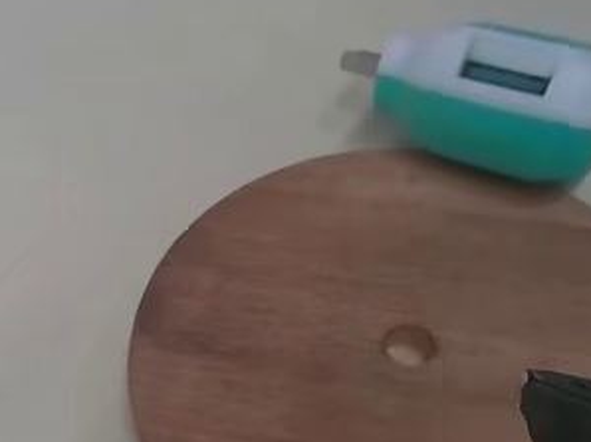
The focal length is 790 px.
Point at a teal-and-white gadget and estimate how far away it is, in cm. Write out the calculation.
Location: (512, 102)
Endpoints: (468, 162), (498, 27)
Size in the image = √((498 − 468)² + (162 − 27)²) = 138 px
Real size ≈ 3.7 cm
Depth = focal length × real size / size in the image = 790 × 3.7 / 138 = 21.2 cm
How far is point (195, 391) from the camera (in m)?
0.192
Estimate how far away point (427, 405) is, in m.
0.183
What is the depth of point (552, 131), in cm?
20.3
